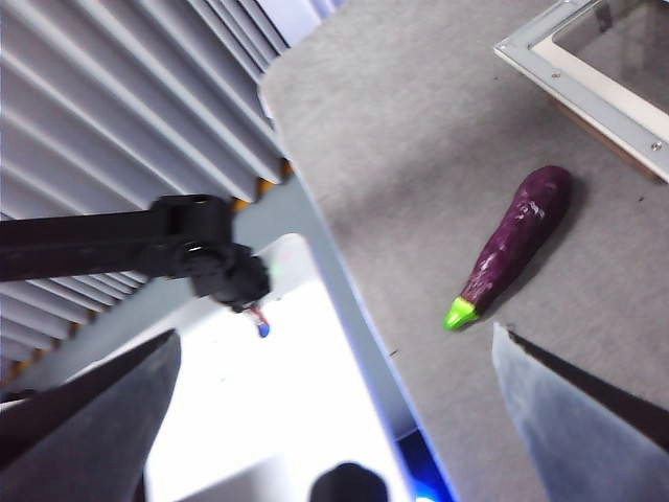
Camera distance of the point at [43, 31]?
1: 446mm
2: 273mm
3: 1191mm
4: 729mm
3

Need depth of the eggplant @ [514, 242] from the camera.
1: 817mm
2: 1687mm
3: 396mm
3

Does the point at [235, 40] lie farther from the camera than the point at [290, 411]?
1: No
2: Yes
2

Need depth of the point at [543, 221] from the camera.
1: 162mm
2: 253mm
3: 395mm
3

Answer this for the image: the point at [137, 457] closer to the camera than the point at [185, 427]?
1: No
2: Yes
2

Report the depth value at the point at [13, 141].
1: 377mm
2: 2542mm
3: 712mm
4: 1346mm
4

